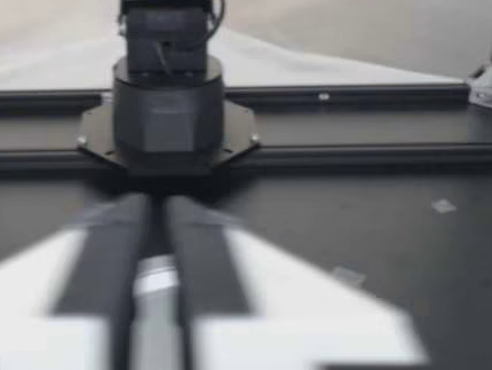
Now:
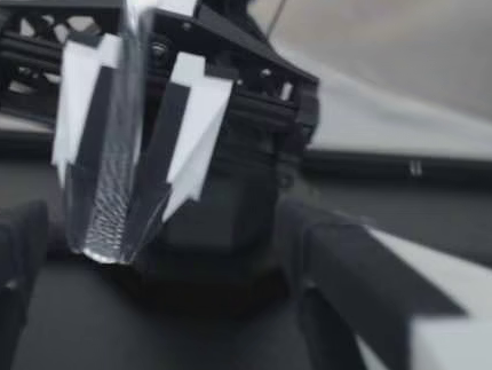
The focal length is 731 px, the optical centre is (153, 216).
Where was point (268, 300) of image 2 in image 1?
[224, 182]
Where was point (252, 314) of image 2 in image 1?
[214, 190]
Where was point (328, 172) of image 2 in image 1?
[257, 103]
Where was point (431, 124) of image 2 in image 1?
[333, 69]
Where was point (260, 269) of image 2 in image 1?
[216, 160]
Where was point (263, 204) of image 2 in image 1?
[213, 112]
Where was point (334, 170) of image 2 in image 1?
[262, 101]
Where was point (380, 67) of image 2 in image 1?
[288, 29]
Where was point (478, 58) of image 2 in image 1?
[363, 14]
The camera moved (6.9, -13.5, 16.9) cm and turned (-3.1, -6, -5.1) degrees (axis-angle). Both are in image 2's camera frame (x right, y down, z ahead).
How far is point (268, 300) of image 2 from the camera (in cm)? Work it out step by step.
Match in image 1: (224, 182)
Lens distortion: small
Without the rotation = (224, 182) rotated by (3.1, 6, 5.1) degrees = (307, 151)
Parallax in y = 151 − 300 = -149 px
Pixels from centre = 151 − 216 = -65 px
Depth = (focal length × move down − pixels from centre × move ahead) / parallax = (731 × (-13.5) − (-65) × 16.9) / (-149) = (-9868.5 − (-1098.5)) / (-149) = -8770 / (-149) = 58.9 cm
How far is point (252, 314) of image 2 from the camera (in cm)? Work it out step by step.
Match in image 1: (214, 190)
Lens distortion: small
Without the rotation = (214, 190) rotated by (3.1, 6, 5.1) degrees = (296, 159)
Parallax in y = 159 − 314 = -155 px
Pixels from centre = 159 − 216 = -57 px
Depth = (focal length × move down − pixels from centre × move ahead) / parallax = (731 × (-13.5) − (-57) × 16.9) / (-155) = (-9868.5 − (-963.3)) / (-155) = -8905.2 / (-155) = 57.5 cm
